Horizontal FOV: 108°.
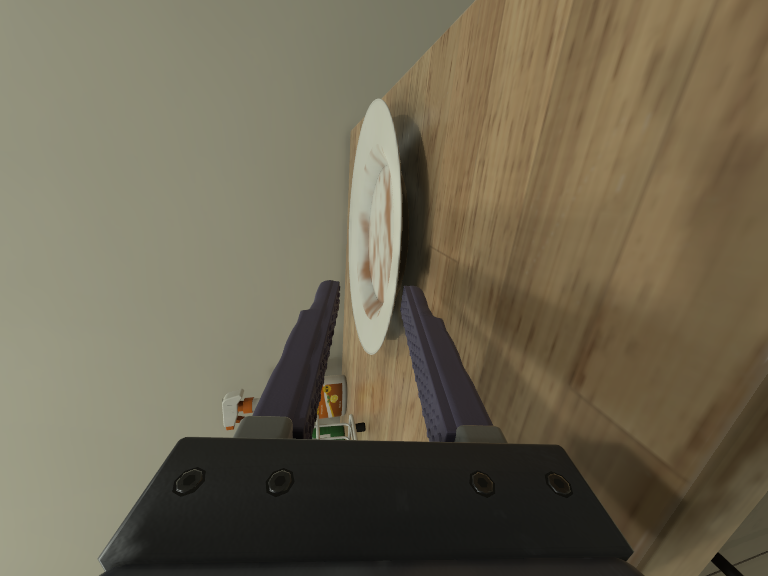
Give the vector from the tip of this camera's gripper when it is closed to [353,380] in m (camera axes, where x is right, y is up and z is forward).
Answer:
(-0.053, -0.181, 0.397)

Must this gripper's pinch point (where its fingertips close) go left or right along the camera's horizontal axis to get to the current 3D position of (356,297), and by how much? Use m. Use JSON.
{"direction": "left", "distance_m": 0.029}

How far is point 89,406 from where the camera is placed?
644 mm

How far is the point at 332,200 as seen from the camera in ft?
2.00

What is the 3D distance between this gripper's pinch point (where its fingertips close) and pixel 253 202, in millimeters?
515

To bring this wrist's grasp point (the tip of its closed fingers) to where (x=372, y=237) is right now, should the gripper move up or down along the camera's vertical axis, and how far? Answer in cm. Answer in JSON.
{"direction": "up", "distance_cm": 6.8}

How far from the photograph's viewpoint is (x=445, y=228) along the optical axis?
17.8 cm

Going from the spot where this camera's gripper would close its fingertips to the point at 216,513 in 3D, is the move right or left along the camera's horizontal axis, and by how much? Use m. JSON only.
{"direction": "left", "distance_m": 0.019}

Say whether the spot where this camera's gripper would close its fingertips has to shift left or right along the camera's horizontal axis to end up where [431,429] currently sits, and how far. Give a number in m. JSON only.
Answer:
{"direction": "right", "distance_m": 0.023}

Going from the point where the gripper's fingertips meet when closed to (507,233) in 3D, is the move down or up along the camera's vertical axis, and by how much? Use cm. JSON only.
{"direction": "up", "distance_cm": 2.8}

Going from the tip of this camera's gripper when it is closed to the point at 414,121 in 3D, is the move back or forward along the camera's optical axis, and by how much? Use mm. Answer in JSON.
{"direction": "forward", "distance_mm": 60}

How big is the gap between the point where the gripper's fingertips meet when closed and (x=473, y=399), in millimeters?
94

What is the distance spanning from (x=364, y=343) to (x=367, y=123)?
0.23 metres

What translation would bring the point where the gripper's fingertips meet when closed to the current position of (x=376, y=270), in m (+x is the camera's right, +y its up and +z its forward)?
(-0.001, 0.026, 0.167)

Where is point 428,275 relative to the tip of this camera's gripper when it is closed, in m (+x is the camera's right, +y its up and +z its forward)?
(0.040, 0.014, 0.036)

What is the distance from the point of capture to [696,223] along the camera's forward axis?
0.206ft

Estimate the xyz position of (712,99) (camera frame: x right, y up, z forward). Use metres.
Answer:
(0.070, 0.040, 0.060)

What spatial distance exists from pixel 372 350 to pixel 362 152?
8.88 inches

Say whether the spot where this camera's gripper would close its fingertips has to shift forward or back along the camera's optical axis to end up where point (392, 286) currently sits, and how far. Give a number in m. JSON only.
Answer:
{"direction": "forward", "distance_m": 0.043}

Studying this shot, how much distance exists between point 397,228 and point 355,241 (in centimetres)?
20.5
